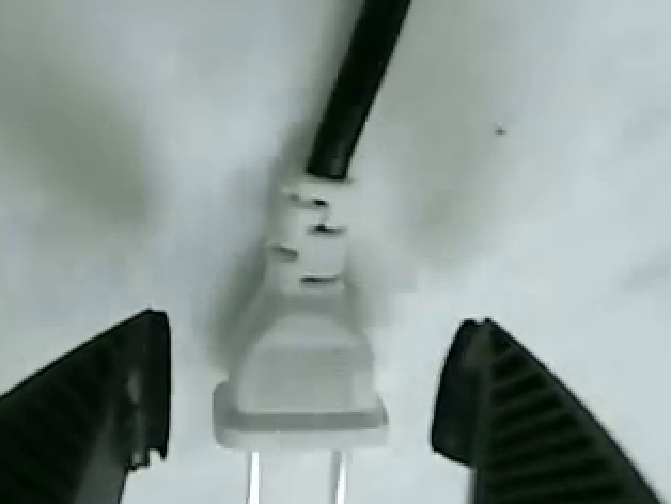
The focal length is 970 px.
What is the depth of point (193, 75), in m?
0.128
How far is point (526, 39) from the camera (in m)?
0.127
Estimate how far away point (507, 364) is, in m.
0.118
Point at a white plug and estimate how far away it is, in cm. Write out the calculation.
Location: (300, 389)
Opposite edges: (233, 351), (370, 351)
Size in the image = 370 - 233 = 137 px
Actual size ≈ 2.0 cm
Distance = focal length × actual size / size in the image = 970 × 2.0 / 137 = 14.2 cm
